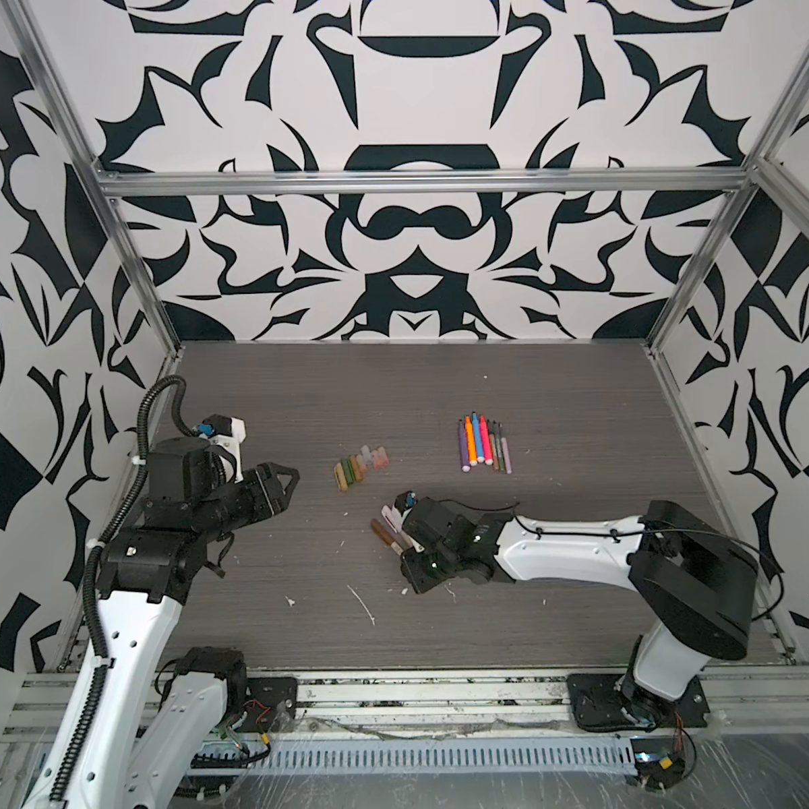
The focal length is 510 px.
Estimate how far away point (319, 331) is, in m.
1.253
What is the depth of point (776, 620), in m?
0.857
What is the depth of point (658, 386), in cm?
118.6
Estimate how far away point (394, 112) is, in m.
0.873
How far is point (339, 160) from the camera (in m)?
0.932
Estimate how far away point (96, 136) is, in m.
0.898
